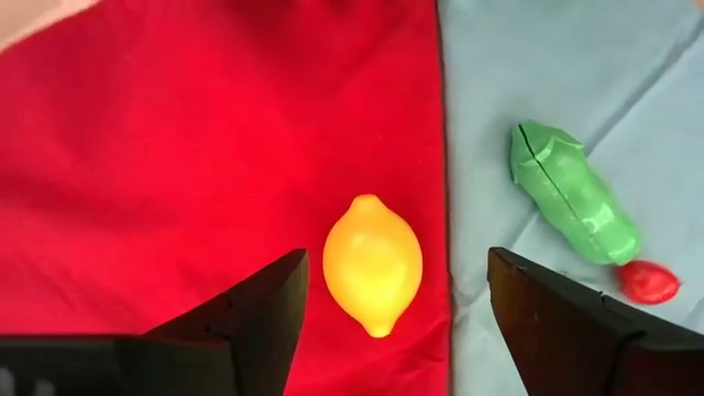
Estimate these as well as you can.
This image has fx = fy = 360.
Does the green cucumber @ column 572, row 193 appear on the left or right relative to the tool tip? Right.
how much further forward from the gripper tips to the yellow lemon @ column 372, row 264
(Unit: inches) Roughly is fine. About 1 in.
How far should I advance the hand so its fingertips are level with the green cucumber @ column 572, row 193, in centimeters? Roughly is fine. About 6 cm.
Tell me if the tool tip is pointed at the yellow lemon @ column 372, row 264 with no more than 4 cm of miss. Yes.
